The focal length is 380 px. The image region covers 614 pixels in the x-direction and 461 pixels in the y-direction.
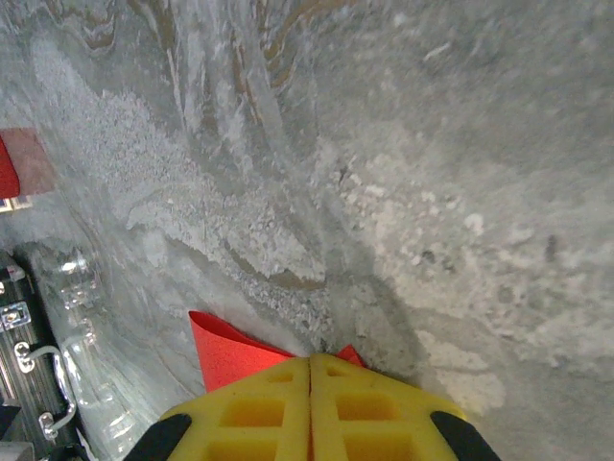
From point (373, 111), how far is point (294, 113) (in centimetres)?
2.0

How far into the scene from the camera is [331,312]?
0.281 ft

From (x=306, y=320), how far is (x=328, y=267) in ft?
0.060

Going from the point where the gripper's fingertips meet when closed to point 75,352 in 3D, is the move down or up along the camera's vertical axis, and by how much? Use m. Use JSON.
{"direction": "down", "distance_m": 0.086}

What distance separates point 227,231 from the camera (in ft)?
0.355

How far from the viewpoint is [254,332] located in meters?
0.112

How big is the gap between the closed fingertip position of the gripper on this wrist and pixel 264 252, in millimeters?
33

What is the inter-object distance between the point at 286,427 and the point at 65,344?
44.2 cm

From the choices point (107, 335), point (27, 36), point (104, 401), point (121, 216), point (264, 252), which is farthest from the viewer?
point (104, 401)

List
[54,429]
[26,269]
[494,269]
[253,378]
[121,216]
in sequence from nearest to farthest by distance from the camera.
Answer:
[494,269] → [253,378] → [121,216] → [54,429] → [26,269]

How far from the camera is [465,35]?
0.168 ft

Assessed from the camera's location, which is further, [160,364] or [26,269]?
[26,269]

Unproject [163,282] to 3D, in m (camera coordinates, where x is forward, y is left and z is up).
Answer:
(0.154, 0.060, -0.021)

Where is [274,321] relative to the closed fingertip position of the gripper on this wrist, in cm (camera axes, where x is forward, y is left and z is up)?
(1.0, 1.0, 1.1)

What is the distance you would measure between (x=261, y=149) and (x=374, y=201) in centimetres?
3.3

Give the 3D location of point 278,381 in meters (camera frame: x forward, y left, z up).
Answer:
(0.076, 0.006, -0.031)

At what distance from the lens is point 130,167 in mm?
147

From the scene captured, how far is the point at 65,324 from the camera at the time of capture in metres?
0.368

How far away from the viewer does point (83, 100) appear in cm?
16.6

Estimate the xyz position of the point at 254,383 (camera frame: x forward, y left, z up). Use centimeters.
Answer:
(7.5, 1.1, -3.1)

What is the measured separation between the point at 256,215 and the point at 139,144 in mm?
68

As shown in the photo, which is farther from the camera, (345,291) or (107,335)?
(107,335)

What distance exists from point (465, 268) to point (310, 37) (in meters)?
0.050

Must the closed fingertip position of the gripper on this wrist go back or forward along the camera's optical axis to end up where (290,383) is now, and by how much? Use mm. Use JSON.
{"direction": "back", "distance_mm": 18}

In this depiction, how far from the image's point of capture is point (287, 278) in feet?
0.308

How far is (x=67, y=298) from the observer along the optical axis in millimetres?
323

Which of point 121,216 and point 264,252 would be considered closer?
point 264,252
